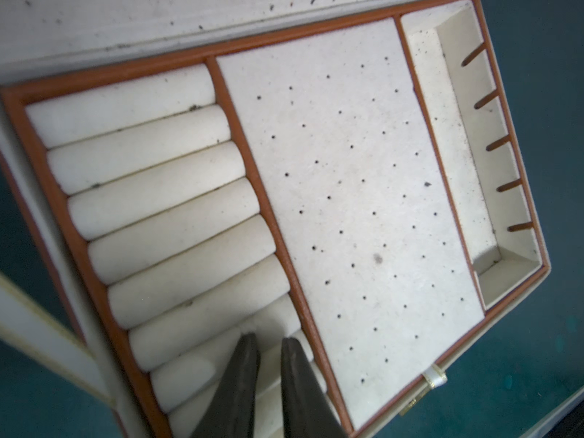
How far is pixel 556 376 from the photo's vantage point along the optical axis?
0.914 feet

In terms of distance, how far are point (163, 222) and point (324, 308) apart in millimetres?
67

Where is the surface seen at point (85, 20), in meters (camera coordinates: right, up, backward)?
(-0.064, 0.058, -0.068)

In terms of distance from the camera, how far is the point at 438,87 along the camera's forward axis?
14.9 centimetres

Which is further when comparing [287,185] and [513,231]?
[513,231]

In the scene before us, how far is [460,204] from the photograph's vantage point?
0.157 meters

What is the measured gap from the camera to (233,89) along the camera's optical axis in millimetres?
86

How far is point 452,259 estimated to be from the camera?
0.422ft

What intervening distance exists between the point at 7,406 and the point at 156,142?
5.47 inches

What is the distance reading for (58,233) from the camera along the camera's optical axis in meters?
0.066

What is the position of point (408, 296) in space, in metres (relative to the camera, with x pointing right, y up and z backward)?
(0.052, -0.033, -0.118)

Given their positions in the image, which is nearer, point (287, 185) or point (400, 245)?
point (287, 185)

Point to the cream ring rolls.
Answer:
[150,170]

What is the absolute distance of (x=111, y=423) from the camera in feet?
0.396

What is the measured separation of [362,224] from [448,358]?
0.254 feet

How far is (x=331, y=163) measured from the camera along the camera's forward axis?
0.102 metres

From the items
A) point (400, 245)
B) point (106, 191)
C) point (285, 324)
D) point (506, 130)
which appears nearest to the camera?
point (106, 191)

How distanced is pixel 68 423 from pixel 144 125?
0.143 meters
